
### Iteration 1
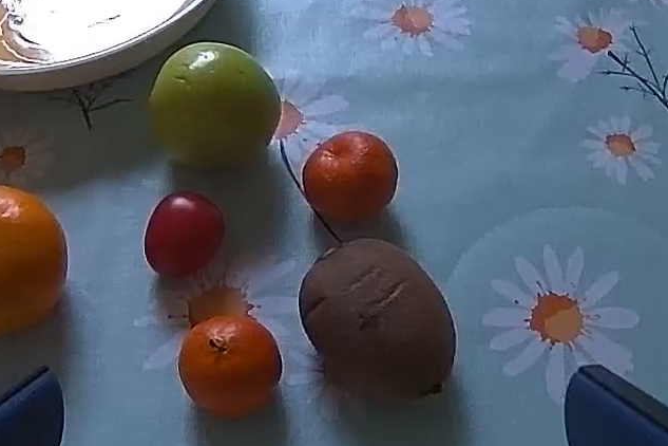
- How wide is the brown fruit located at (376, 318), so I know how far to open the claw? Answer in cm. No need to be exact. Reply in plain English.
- For the brown fruit located at (376, 318), the width is 5 centimetres.

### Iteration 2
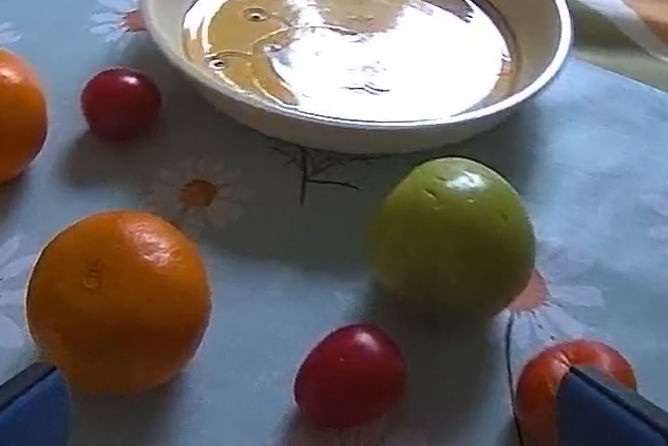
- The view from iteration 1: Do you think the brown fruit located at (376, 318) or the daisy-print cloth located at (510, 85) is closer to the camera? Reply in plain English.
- Checking the brown fruit located at (376, 318) against the daisy-print cloth located at (510, 85), the one with less depth is the brown fruit.
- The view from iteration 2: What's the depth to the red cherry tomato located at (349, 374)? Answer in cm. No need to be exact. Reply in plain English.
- The red cherry tomato located at (349, 374) is at a depth of 23 centimetres.
